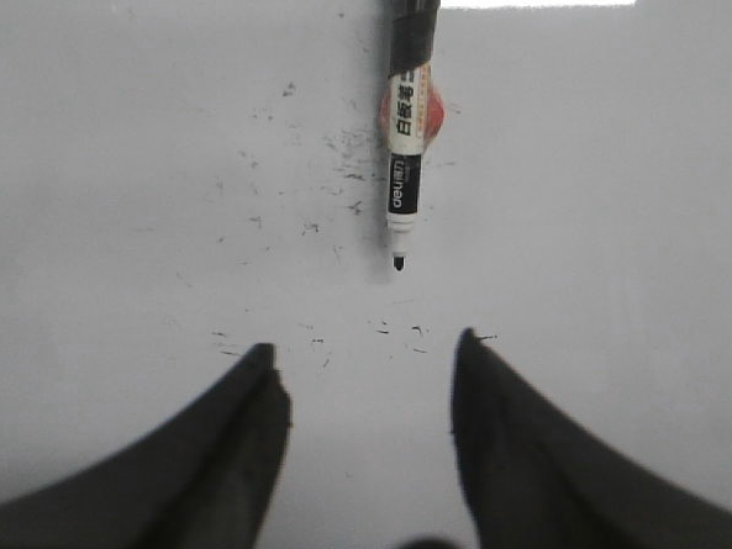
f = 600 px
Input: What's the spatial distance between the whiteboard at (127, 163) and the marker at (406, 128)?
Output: 14.0cm
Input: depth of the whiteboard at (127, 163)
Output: 29.3cm
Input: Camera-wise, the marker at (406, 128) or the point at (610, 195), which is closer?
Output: The marker at (406, 128)
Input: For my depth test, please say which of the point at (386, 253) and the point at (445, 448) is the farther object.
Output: The point at (445, 448)
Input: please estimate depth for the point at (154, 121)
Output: 28.5cm
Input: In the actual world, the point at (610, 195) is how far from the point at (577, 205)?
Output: 1.6cm
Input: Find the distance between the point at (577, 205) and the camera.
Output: 29.8cm
